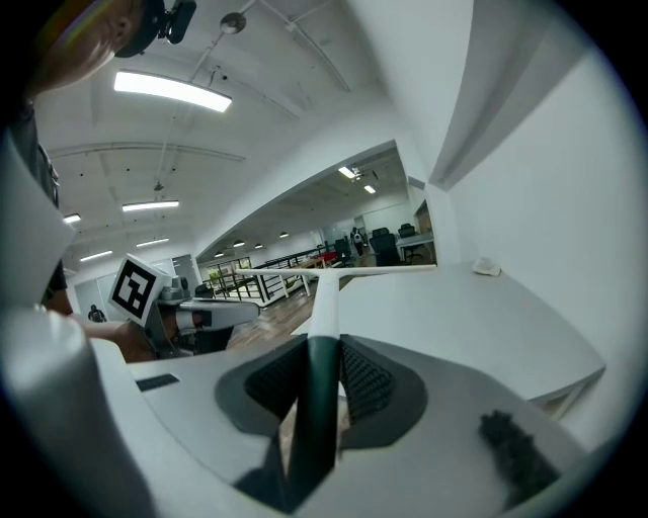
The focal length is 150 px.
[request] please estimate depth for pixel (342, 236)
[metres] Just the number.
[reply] 5.302
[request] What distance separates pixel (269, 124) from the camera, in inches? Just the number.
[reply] 83.8
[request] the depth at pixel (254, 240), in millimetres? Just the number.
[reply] 4846
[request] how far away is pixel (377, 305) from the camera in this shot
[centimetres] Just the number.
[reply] 71.9
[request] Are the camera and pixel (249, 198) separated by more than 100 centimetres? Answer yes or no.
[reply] Yes
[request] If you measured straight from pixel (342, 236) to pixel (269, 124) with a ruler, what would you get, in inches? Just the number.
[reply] 153.1
